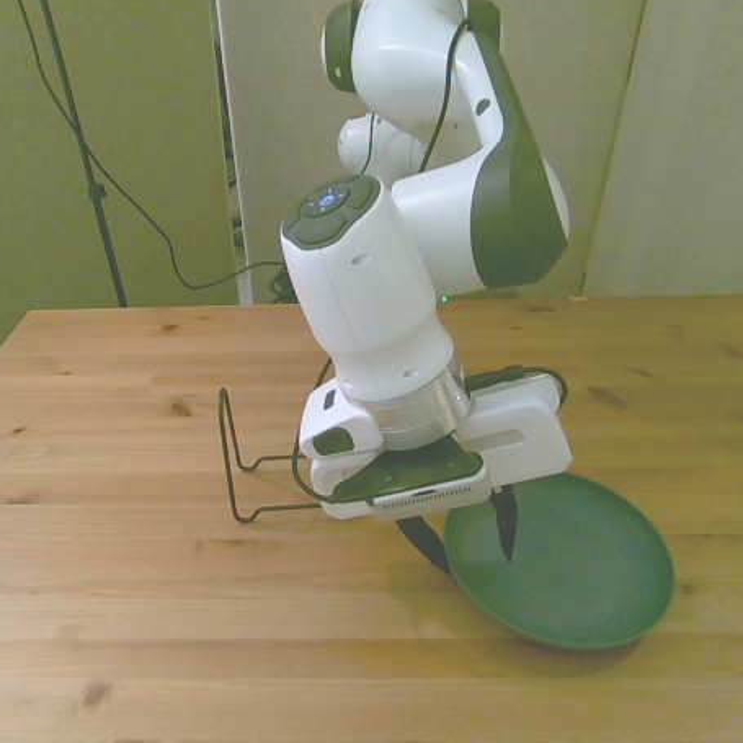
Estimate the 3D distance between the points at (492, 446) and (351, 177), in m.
0.22
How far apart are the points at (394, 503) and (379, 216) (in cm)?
24.4
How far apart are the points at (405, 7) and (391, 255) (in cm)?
31.0
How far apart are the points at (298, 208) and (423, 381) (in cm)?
13.9
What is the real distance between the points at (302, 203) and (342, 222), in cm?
4.6
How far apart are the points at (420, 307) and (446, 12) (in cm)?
33.1
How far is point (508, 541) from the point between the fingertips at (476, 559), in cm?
4.5
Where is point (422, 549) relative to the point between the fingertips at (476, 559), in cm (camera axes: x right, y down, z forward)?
-5.0, -1.3, -1.4
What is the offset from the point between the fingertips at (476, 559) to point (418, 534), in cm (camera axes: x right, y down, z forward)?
-5.4, -2.8, -2.3
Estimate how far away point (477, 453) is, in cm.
47.5
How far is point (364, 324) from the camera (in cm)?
39.7
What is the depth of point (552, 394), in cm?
45.6
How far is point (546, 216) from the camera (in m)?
0.42
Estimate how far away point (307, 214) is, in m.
0.40
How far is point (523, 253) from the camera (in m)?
0.42
